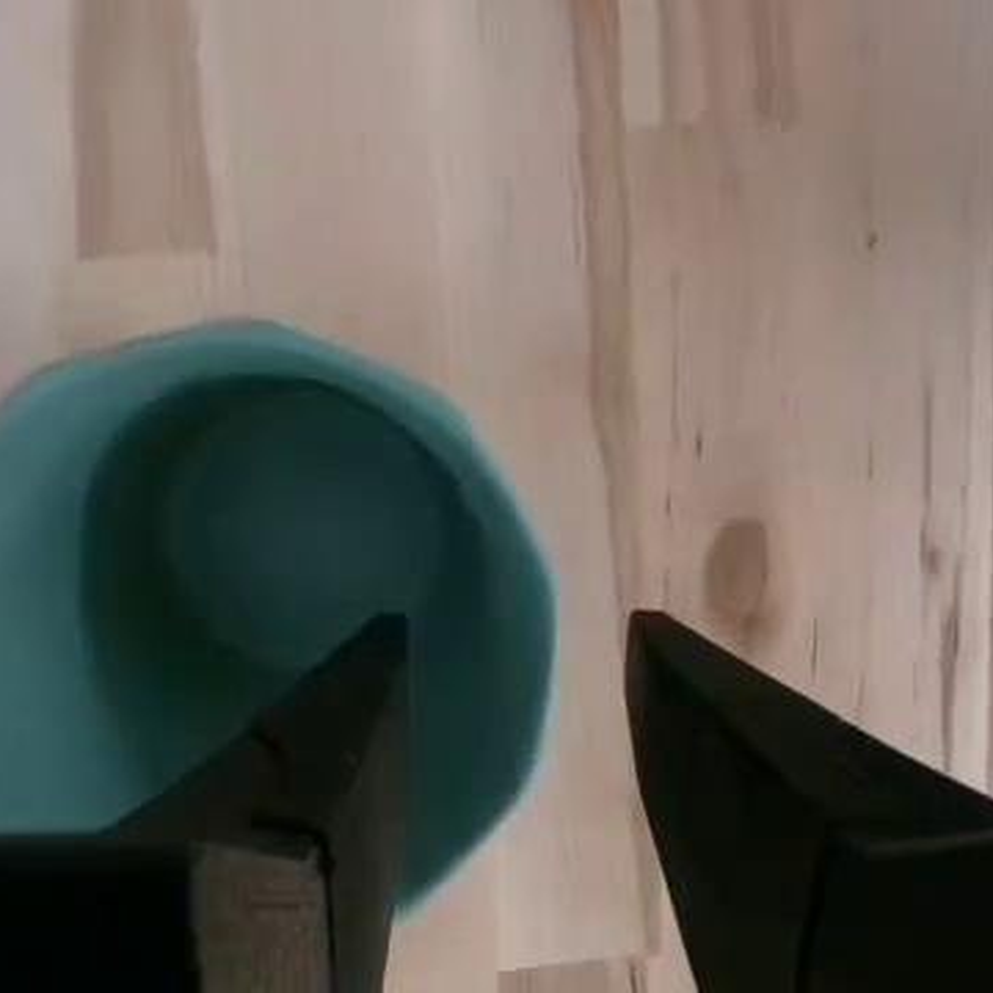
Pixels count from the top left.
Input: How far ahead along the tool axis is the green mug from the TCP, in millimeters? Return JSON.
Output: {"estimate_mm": 103}
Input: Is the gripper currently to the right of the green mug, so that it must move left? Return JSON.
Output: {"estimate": true}
